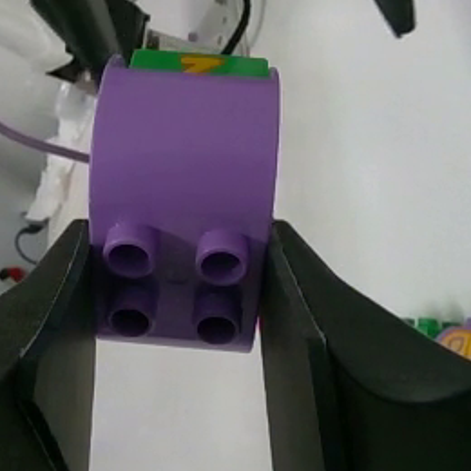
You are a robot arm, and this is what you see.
Q1. how long is the purple lego located at <183, 167>
Use inches. Tell me briefly.
A1. Around 2.0 in, longest side.

Q2. Planning a pinch grasp on the purple lego located at <183, 167>: how wide is it? Use inches. Tell me briefly.
A2. The purple lego located at <183, 167>: about 1.2 in.

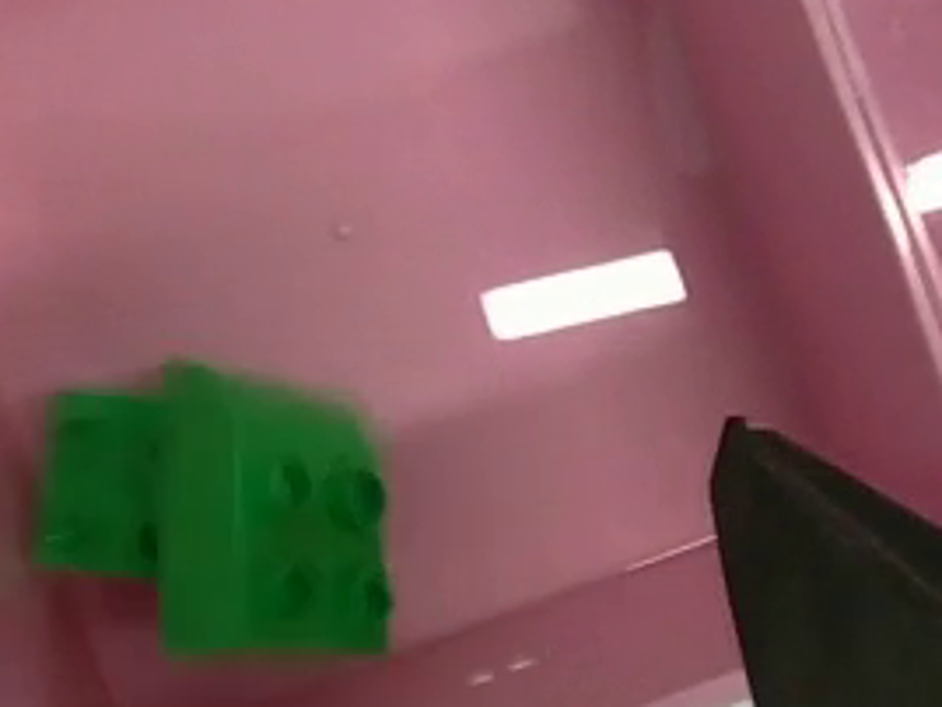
Q3. Planning a pinch grasp on the green lego located at <278, 502>: how wide is it? Use inches. Tell me briefly.
A3. The green lego located at <278, 502>: about 1.4 in.

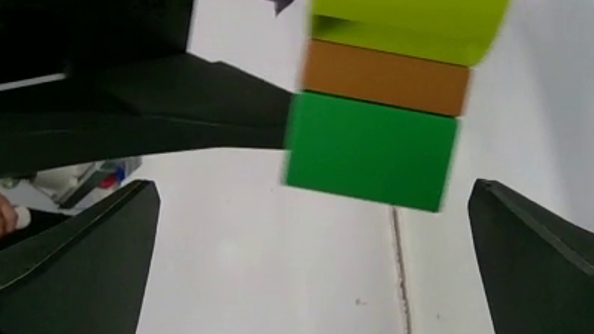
Q4. Planning a pinch grasp on the green brick located at <357, 149>: how wide is it? Use inches. Tell me briefly.
A4. The green brick located at <357, 149>: about 0.7 in.

